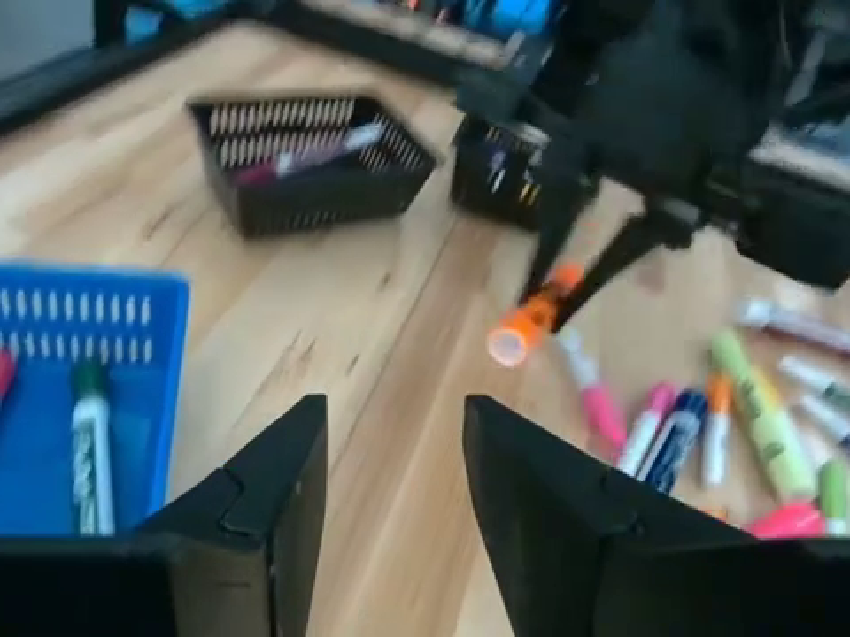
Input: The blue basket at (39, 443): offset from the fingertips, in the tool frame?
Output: Left by 151 mm / down by 84 mm / forward by 129 mm.
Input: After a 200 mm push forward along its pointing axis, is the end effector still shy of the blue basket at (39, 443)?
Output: No.
